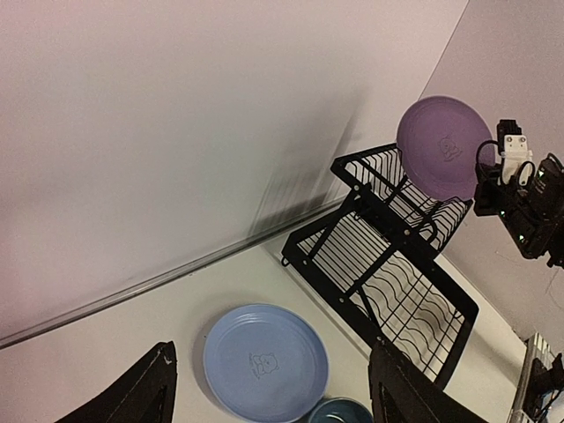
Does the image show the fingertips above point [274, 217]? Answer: no
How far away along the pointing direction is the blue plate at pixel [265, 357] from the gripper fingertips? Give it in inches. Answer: 9.1 in
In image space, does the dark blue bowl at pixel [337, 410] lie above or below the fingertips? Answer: below
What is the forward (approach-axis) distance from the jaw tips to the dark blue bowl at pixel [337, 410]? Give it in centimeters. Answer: 14.7 cm
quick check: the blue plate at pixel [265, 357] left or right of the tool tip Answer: left
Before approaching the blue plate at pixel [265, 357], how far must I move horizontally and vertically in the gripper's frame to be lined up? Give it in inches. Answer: left by 0.5 in, then down by 12.3 in
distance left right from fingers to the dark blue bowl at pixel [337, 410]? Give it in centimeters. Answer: right by 9.7 cm
